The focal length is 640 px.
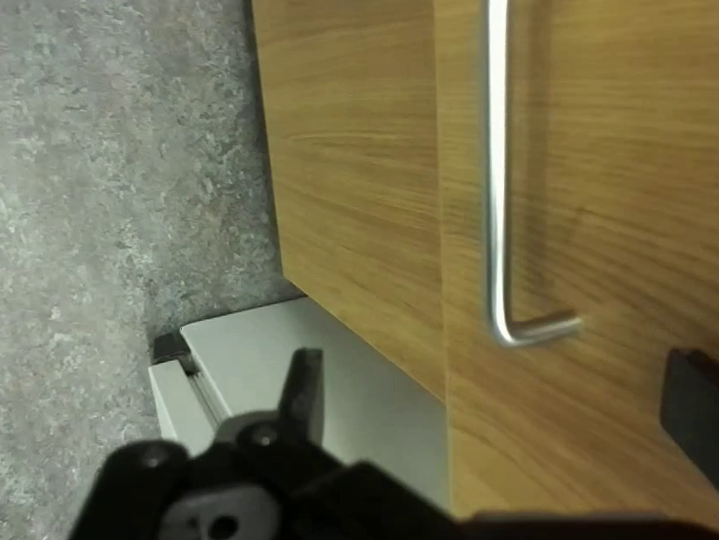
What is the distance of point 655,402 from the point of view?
17.1 cm

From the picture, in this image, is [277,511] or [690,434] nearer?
[277,511]

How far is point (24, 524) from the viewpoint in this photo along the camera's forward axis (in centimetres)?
89.3

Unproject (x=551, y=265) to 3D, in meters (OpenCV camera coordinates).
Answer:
(0.060, -0.001, 0.199)

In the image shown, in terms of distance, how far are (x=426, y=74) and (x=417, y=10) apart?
0.040m

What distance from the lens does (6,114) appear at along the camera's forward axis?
769 millimetres

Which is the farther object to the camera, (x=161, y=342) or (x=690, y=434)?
(x=161, y=342)

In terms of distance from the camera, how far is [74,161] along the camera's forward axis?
2.648 ft

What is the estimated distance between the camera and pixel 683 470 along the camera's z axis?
0.545 ft

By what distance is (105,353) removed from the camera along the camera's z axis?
0.876 meters

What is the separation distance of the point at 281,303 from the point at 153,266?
185 millimetres

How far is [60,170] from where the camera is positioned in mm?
804

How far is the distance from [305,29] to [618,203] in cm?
49.7

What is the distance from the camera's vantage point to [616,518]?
0.095 meters

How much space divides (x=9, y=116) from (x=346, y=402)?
52.8cm

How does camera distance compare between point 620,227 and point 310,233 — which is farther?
point 310,233

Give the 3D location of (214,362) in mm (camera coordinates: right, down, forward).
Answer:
(-176, 113, 774)

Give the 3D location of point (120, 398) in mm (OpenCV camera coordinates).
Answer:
(-337, 180, 897)

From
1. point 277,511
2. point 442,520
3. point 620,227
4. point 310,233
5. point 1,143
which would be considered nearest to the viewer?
point 442,520

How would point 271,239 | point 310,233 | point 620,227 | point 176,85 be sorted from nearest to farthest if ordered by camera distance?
point 620,227 → point 310,233 → point 176,85 → point 271,239

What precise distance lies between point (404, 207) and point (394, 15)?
0.448 ft

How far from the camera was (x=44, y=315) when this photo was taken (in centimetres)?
83.5

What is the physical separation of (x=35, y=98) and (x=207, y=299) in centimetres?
33.0
